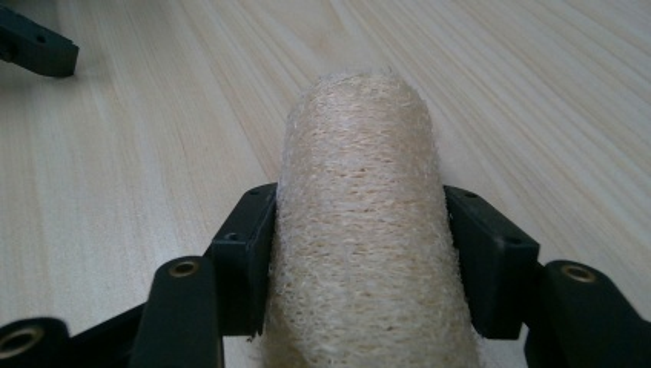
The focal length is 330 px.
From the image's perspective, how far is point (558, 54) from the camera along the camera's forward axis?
15.6 centimetres

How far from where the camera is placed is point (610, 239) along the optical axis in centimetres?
11.5

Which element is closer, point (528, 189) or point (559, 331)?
point (559, 331)

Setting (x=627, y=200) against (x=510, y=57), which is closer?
(x=627, y=200)

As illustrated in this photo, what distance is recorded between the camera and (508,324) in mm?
67

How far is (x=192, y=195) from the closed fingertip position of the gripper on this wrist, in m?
0.062

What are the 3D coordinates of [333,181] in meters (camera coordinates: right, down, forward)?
(0.002, 0.000, 0.068)

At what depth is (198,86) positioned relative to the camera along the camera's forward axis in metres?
0.155

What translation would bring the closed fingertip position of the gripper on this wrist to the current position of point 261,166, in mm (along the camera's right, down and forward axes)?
(-34, -13, 21)

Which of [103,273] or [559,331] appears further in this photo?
[103,273]

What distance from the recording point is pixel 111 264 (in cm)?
11.7

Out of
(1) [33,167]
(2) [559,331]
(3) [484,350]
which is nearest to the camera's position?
(2) [559,331]

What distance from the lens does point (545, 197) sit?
0.404ft

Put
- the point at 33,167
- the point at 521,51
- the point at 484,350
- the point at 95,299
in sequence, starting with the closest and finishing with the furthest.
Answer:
the point at 484,350 < the point at 95,299 < the point at 33,167 < the point at 521,51

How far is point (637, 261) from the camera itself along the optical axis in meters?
0.111

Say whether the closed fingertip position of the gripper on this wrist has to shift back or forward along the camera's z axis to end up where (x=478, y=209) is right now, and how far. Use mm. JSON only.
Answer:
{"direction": "back", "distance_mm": 36}

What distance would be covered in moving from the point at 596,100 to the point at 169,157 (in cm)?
18.3

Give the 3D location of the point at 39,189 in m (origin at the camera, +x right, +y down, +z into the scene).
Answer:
(-0.114, 0.002, 0.133)

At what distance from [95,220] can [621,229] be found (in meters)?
0.191

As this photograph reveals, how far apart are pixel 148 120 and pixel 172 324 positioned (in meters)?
0.123

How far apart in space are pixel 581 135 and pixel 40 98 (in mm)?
240

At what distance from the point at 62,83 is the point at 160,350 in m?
0.171

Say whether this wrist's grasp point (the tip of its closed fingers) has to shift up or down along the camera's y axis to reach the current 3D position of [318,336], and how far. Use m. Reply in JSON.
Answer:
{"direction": "down", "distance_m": 0.019}

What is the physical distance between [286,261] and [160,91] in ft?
0.416

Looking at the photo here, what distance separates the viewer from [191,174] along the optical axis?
0.133 meters

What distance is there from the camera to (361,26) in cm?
16.9

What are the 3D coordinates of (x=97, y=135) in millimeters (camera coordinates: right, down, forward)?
(-99, -21, 144)
